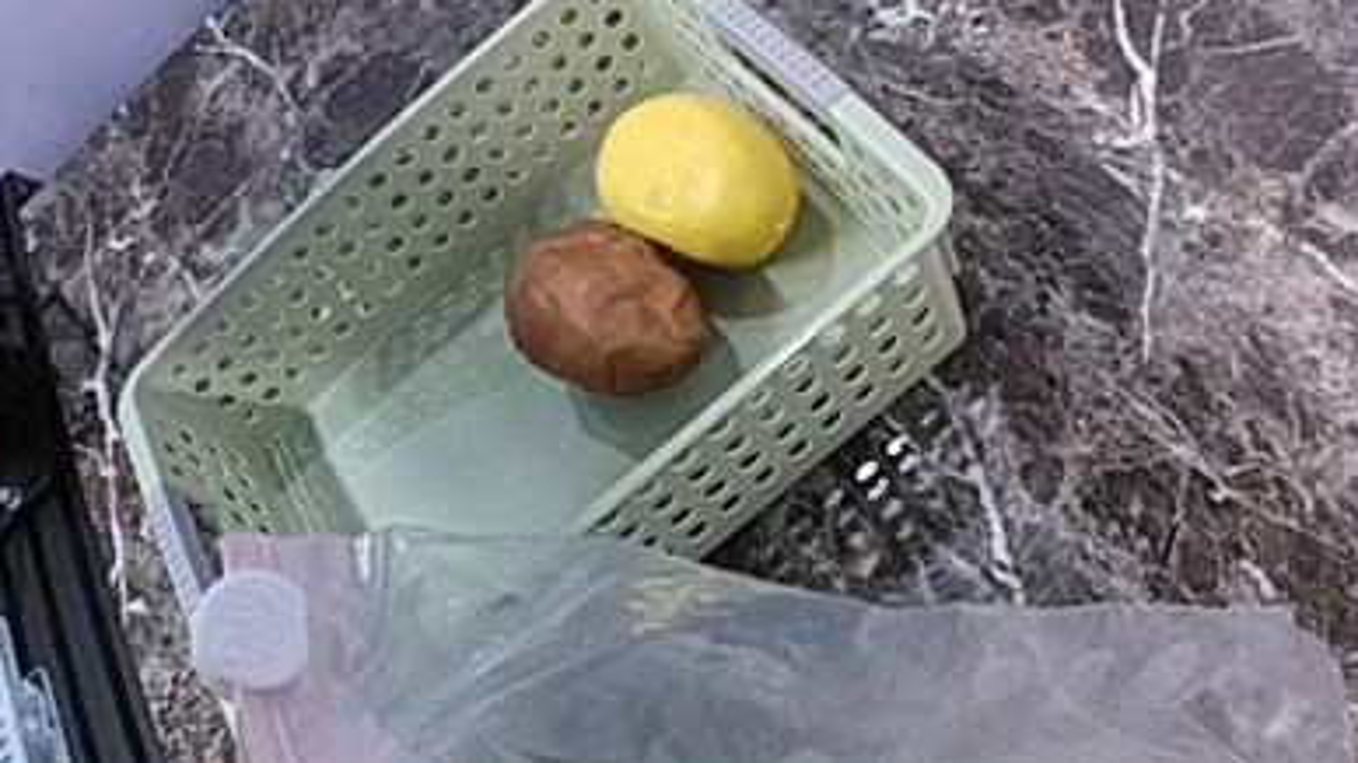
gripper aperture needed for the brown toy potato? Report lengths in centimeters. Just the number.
7.1
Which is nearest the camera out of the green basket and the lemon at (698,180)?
lemon
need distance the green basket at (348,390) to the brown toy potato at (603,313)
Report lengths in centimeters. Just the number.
16.6
